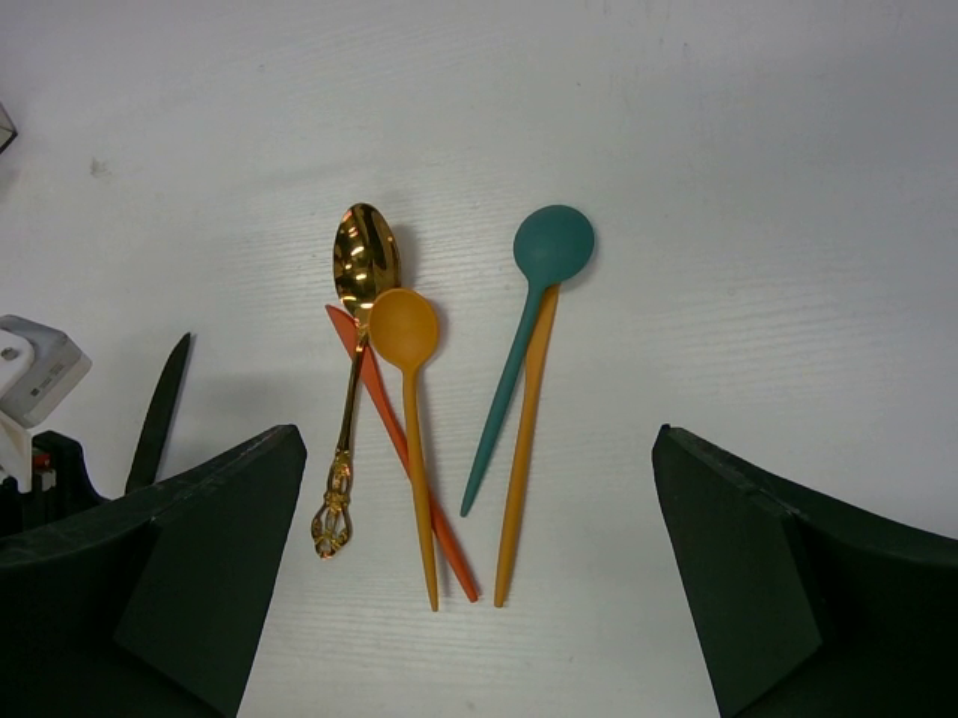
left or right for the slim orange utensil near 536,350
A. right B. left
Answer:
A.
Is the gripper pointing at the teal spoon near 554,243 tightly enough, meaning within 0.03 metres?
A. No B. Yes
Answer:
A.
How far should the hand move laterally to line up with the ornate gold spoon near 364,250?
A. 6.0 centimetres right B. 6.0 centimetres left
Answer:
B.
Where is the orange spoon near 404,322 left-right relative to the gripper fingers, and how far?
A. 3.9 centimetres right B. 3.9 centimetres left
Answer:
B.
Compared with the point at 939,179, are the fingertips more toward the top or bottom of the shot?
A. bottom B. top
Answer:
A.
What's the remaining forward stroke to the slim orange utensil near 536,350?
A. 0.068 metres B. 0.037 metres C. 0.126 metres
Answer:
C.
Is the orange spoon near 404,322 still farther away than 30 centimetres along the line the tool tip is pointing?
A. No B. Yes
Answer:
A.
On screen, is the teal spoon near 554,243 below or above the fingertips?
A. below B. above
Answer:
B.
